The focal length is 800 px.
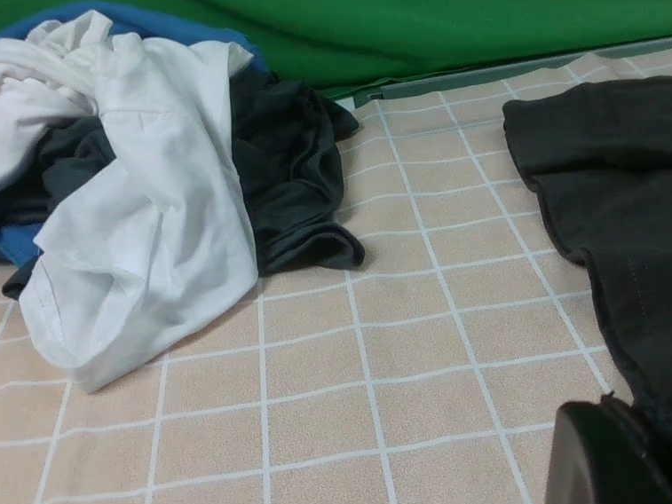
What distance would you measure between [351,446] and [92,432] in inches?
4.56

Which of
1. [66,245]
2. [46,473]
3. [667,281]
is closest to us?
[46,473]

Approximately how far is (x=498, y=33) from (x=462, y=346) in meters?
0.346

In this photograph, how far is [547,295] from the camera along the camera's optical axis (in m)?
0.385

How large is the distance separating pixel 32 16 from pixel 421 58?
1.034 feet

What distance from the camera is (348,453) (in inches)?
12.52

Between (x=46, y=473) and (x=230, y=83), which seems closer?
(x=46, y=473)

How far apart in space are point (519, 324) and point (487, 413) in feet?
0.195

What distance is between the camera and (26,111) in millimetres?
485

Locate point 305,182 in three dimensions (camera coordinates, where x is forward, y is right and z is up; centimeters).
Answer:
(48.6, -1.8, 4.2)

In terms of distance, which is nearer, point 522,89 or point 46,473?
point 46,473

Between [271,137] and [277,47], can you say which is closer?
[271,137]

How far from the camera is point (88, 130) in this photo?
0.490 metres

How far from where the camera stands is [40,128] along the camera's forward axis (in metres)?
0.490

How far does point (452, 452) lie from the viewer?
0.311 m

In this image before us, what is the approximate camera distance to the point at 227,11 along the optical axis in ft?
2.008

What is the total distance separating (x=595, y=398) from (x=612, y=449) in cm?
24.3

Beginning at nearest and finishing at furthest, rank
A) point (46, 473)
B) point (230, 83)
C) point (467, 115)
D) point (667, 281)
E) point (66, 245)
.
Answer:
1. point (46, 473)
2. point (667, 281)
3. point (66, 245)
4. point (230, 83)
5. point (467, 115)

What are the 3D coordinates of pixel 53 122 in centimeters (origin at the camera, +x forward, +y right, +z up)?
(49.5, -17.6, 8.0)

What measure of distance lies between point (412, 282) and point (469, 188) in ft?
0.322

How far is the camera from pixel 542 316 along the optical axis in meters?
0.373

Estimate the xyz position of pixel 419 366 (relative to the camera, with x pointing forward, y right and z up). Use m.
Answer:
(0.355, 0.037, -0.051)

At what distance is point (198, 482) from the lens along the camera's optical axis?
1.039 ft
